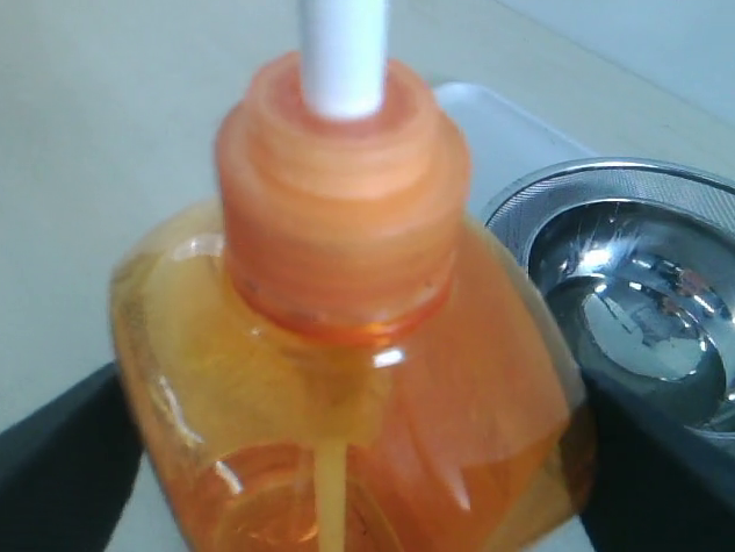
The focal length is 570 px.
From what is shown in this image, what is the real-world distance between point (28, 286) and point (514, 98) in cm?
41.8

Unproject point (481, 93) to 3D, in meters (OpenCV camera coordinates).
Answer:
(0.104, -0.167, 0.518)

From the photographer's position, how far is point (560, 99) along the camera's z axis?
527mm

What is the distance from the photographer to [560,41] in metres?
0.600

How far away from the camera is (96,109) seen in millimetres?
465

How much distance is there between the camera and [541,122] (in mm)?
492

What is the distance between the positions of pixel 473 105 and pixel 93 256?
1.095 ft

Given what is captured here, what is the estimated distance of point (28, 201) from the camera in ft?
1.285

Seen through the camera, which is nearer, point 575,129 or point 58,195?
point 58,195

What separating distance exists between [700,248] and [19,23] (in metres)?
0.610

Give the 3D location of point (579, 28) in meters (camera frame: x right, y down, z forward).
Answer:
(0.218, -0.254, 0.583)

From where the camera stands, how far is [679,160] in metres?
0.475

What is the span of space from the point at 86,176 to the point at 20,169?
0.047m

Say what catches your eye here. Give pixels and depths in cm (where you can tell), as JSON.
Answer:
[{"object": "bowl", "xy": [624, 263], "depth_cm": 32.1}, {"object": "bottle", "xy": [346, 380]}]

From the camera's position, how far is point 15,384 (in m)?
0.305

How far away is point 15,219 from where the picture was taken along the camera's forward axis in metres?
0.381

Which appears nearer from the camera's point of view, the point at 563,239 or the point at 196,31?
the point at 563,239

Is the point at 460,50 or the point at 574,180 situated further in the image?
the point at 460,50
